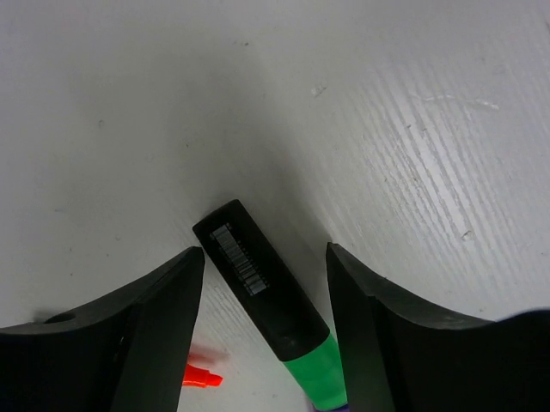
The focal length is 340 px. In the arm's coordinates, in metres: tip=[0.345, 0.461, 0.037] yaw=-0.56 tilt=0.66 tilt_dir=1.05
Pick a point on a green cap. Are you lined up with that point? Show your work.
Green cap: at (315, 371)
Spot straight below the gripper: (264, 252)
Error right in the image ~ 0.022 m
Error up in the image ~ -0.051 m
Image right, in the arm's axes = (cos(yaw), sin(yaw)) = (cos(-0.56), sin(-0.56)) = (0.847, -0.531)
Image up, in the arm's axes = (-sin(yaw), cos(yaw)) = (0.531, 0.847)
Move = error right * image right + error up * image up = 0.022 * (0.847, -0.531) + (-0.051) * (0.531, 0.847) = (-0.008, -0.055) m
Target = tip + move = (0.345, 0.461) + (-0.008, -0.055) = (0.337, 0.406) m
Distance to move = sqrt((-0.008)**2 + (-0.055)**2) = 0.056 m
Lined up (within 0.02 m)? 0.056 >= 0.02, so no
